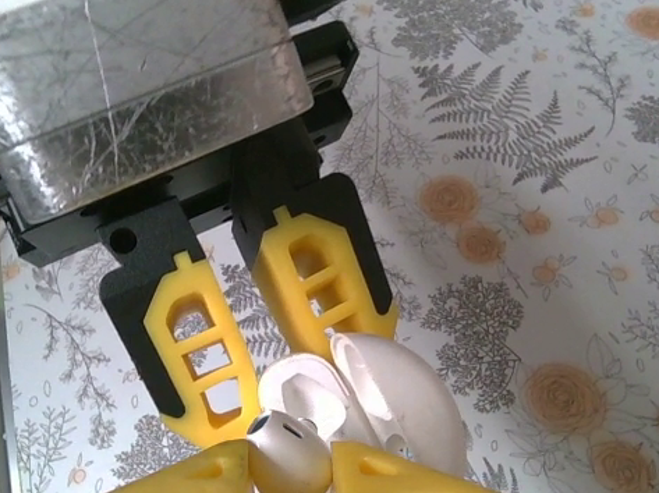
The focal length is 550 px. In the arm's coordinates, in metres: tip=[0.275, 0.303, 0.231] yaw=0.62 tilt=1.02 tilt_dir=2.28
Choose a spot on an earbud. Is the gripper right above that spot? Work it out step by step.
Earbud: at (290, 467)
Going straight down, the gripper lands at: (291, 468)
Error right in the picture ~ 0.000 m
Error up in the picture ~ -0.001 m
Picture right, in the arm's axes = (cos(yaw), sin(yaw)) = (cos(0.62), sin(0.62)) = (0.814, 0.581)
Picture up, in the arm's axes = (-sin(yaw), cos(yaw)) = (-0.581, 0.814)
Move = error right * picture right + error up * picture up = 0.000 * (0.814, 0.581) + (-0.001) * (-0.581, 0.814) = (0.001, -0.001) m
New position = tip + move = (0.275, 0.303) + (0.001, -0.001) = (0.276, 0.302) m
Distance to move = sqrt(0.001**2 + (-0.001)**2) = 0.001 m
Lined up (within 0.02 m)? 0.001 < 0.02, so yes
